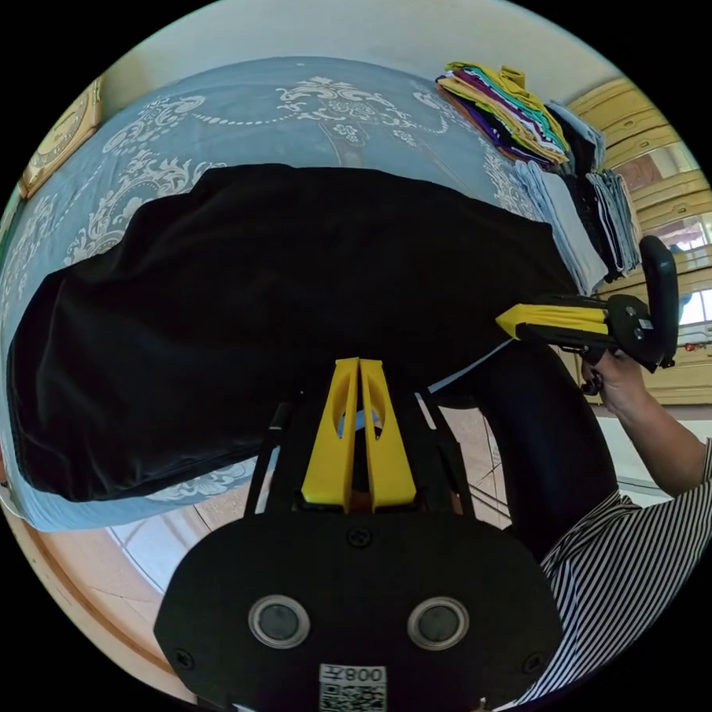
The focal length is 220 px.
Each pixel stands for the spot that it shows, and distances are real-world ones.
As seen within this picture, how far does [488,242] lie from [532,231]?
0.629 feet

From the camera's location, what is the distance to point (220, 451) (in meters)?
0.143

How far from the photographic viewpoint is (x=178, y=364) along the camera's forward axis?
0.138m

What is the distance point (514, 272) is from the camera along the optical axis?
25.4 centimetres

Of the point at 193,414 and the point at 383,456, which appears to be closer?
the point at 383,456

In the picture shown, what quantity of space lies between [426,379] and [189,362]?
202 millimetres

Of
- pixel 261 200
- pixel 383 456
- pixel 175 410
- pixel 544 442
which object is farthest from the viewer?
pixel 544 442

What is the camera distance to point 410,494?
0.059 meters

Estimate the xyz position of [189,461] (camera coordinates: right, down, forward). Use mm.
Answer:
(-134, 81, 135)

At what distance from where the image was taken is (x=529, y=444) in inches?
9.37

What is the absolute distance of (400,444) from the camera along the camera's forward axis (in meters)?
0.075

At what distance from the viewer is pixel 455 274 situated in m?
0.219

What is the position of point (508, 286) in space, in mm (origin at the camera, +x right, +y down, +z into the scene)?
(198, -94, 242)

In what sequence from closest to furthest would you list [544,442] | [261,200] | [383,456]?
[383,456] → [261,200] → [544,442]

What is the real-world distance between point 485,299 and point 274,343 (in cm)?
22.6

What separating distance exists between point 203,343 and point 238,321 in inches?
1.29

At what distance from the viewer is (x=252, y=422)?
0.498ft

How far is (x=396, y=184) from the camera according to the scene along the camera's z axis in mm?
214

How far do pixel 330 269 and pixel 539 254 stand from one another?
0.389 metres

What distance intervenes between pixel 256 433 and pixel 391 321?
0.472 ft

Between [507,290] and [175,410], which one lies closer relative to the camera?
[175,410]

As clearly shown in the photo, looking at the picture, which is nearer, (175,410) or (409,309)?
(175,410)

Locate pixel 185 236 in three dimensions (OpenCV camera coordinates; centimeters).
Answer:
(-14.5, -10.5, 14.1)
